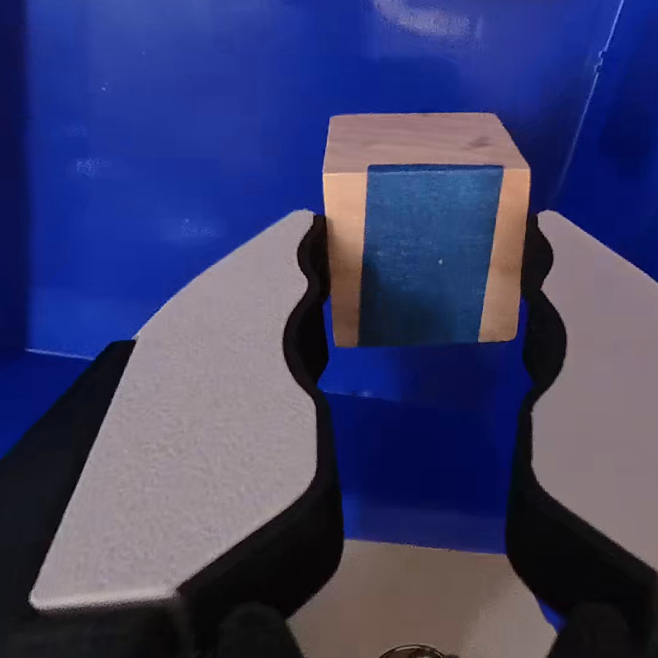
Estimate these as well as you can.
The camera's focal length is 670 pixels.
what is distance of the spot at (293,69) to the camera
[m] 0.186 metres.
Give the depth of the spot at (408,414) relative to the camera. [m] 0.241 metres.
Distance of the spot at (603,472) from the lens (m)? 0.072 metres.
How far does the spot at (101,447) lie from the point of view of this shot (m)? 0.084 metres.
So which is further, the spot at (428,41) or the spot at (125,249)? The spot at (125,249).
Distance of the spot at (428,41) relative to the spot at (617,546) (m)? 0.154 metres.
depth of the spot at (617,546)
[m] 0.065 metres.
